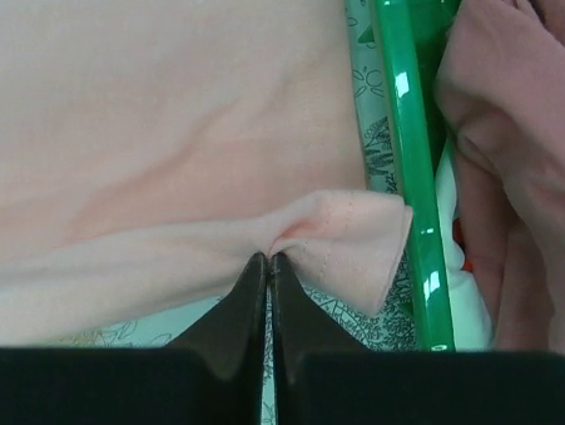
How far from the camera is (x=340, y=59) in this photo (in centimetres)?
23.2

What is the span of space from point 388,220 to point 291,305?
0.08 m

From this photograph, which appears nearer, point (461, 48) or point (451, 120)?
point (461, 48)

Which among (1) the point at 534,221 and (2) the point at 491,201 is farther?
(2) the point at 491,201

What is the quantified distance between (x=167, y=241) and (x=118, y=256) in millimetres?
22

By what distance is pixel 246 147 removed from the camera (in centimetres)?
23.4

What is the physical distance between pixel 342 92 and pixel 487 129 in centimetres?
7.8

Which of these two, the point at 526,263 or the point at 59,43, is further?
the point at 59,43

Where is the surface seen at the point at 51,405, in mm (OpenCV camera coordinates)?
(-15, 12, 31)

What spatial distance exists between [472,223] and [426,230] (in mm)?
42

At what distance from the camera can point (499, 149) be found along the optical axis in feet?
0.58

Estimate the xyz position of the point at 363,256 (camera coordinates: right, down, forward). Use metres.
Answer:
(0.028, 0.015, 0.170)

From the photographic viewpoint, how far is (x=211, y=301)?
0.24m

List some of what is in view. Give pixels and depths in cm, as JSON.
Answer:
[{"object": "green tray", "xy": [405, 120], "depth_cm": 17.5}]

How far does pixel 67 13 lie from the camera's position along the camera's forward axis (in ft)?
0.73

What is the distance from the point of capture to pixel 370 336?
9.70 inches

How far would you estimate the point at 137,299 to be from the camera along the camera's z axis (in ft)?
0.64

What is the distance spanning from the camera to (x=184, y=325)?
24.0cm
